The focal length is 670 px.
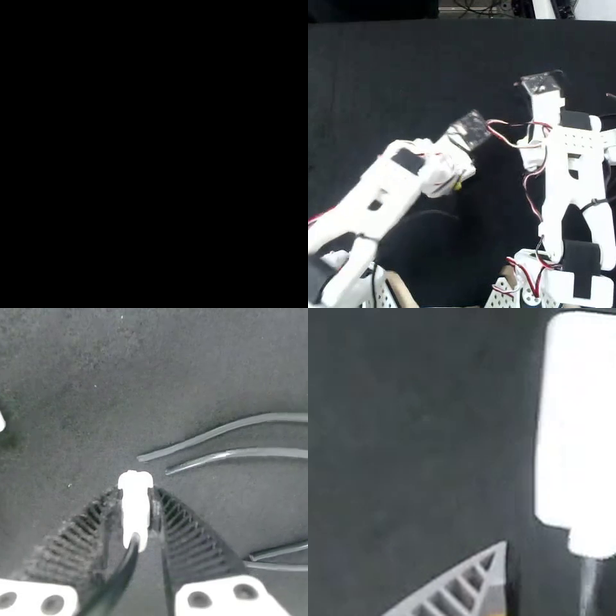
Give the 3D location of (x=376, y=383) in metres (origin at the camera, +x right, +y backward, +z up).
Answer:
(-0.023, -0.189, 0.022)

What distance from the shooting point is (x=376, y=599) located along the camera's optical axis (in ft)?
0.636

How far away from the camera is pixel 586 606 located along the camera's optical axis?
0.176 m

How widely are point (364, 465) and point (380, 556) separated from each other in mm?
26

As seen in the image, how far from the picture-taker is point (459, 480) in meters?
0.184

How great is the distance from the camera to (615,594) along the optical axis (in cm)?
17.4

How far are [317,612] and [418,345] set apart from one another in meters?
0.082

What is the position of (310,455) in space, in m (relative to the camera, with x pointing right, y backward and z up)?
(-0.043, -0.196, 0.002)

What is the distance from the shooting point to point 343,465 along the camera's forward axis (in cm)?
19.3

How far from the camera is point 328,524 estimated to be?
0.196m

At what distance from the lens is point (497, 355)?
0.178m

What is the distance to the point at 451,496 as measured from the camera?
0.607 ft

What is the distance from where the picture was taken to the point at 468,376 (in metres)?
0.181

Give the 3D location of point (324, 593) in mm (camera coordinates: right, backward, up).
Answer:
(-39, -198, -38)
